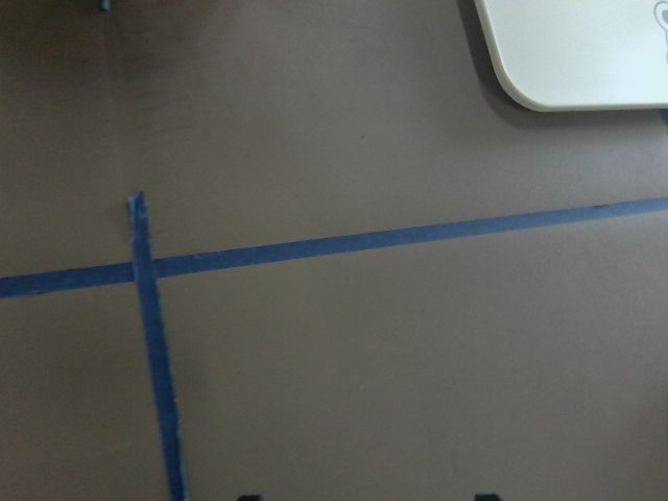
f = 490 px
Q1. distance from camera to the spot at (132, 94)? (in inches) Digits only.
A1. 10.3

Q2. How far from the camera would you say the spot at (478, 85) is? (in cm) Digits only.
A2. 33.6

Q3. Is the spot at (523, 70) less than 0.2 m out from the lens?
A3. No.

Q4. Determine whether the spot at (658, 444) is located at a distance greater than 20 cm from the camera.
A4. Yes.

